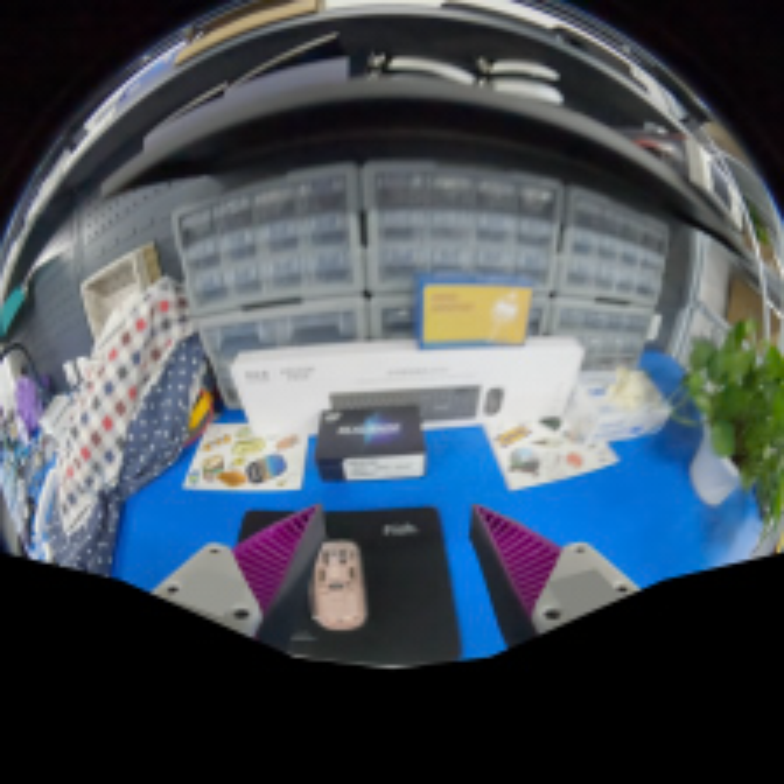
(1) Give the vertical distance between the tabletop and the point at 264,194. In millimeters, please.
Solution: 370
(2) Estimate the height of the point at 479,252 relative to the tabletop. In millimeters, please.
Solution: 262
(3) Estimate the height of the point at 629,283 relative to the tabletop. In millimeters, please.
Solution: 240
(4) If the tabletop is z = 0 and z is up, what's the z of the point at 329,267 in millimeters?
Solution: 249
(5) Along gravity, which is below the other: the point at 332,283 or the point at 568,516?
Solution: point at 568,516
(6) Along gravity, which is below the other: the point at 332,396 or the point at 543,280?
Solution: point at 332,396
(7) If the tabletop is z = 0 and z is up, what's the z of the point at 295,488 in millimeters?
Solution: 0
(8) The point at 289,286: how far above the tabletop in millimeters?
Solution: 229
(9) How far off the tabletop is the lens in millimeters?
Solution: 344
